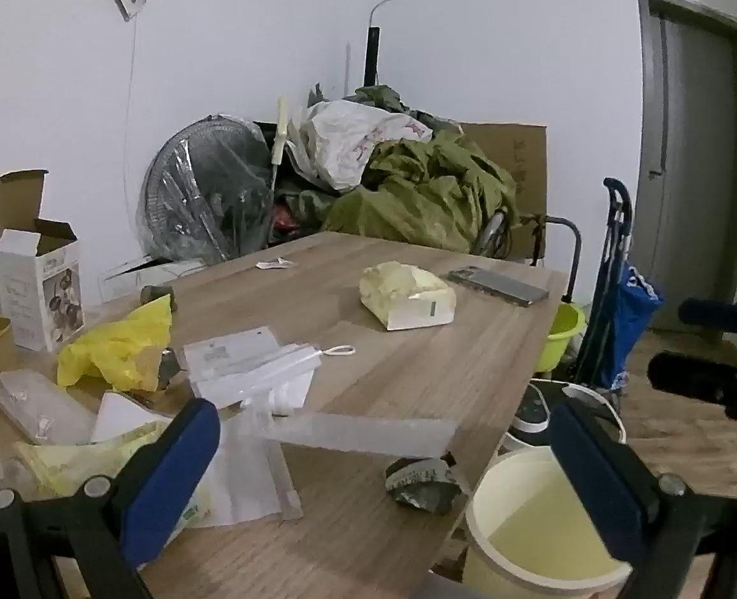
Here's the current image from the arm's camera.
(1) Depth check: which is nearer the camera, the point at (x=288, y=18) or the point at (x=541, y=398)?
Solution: Closer: the point at (x=541, y=398)
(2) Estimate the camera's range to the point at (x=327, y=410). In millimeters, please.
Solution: It's about 334 mm away.
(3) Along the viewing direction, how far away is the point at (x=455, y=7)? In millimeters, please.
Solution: 1708 mm.
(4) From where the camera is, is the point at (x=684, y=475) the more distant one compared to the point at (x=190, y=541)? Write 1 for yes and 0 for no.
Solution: 1
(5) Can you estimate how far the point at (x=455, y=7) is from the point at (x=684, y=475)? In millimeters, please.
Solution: approx 2508 mm
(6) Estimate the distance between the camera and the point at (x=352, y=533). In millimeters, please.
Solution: It's 213 mm away.
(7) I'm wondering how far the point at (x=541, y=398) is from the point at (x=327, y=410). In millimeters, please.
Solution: About 804 mm apart.
